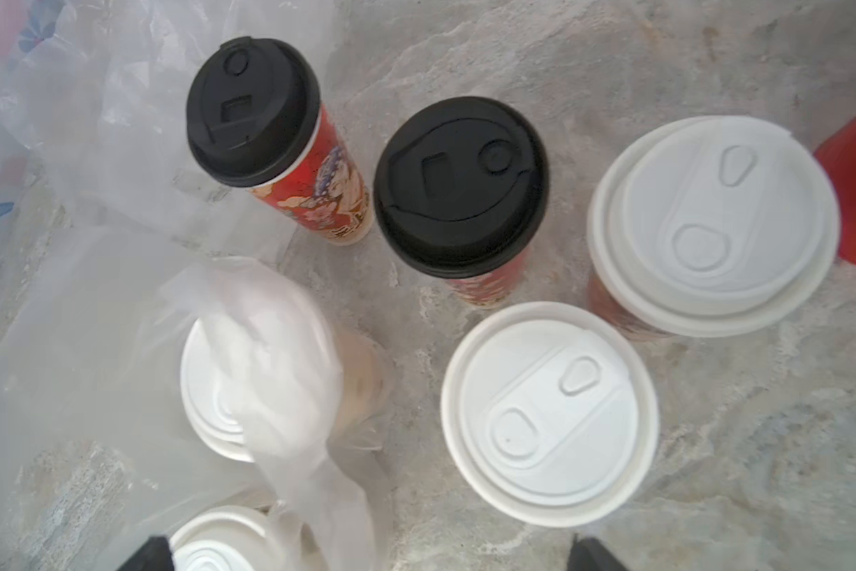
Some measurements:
Q: Quick sanity check: is the white-lidded cup @ 714,203 closer than 400 mm to the end effector tips? Write 1 for yes and 0 for no.
A: 1
Q: Looking at this frame, should the TCP go left to align with the white lid @ 551,425? Write 1 for yes and 0 for no.
A: 0
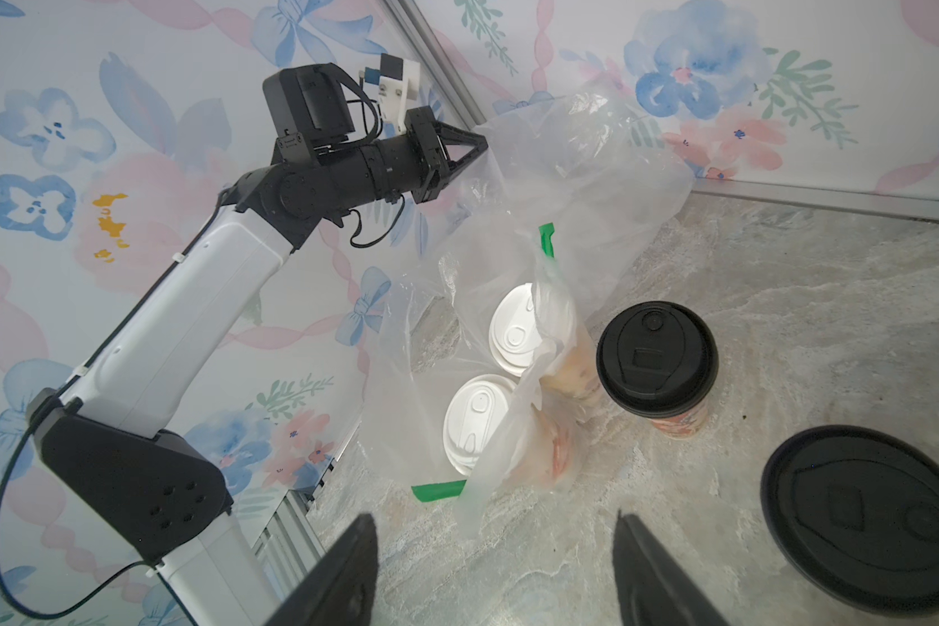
Q: Quick sanity check: is the black-lidded cup @ 656,345 closer than 100 mm to the end effector tips? Write 1 for yes and 0 for no.
A: 0
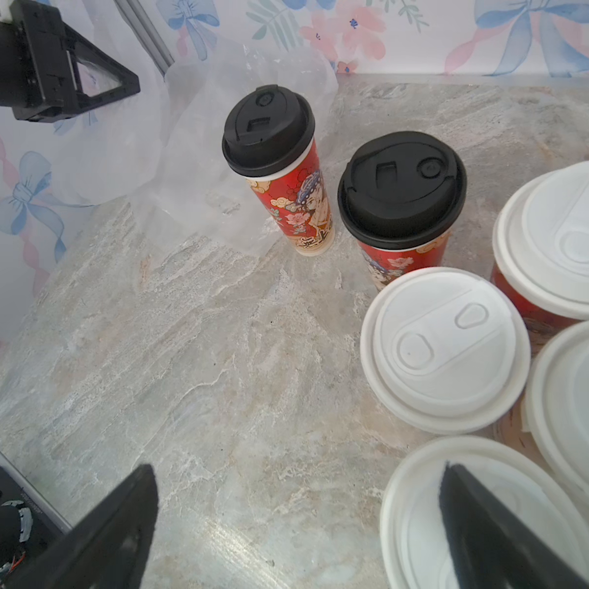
Q: Quick sanity check: is the white lid @ 442,338 closer than 200 mm to the end effector tips? Write 1 for yes and 0 for no.
A: 1
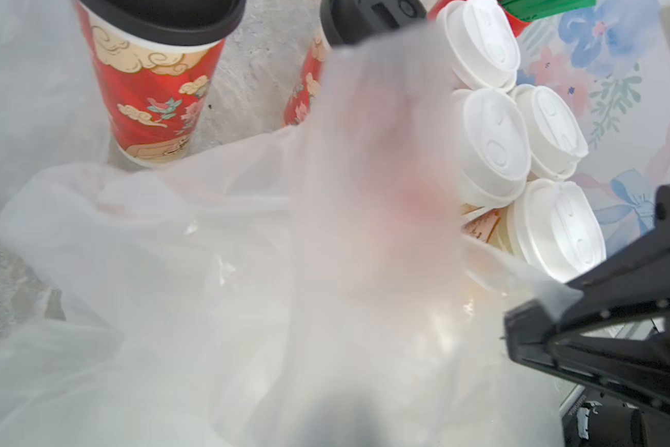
Q: Quick sanity check: is the white-lidded cup @ 471,20 closer than 200 mm to the end effector tips? Write 1 for yes and 0 for no.
A: 0
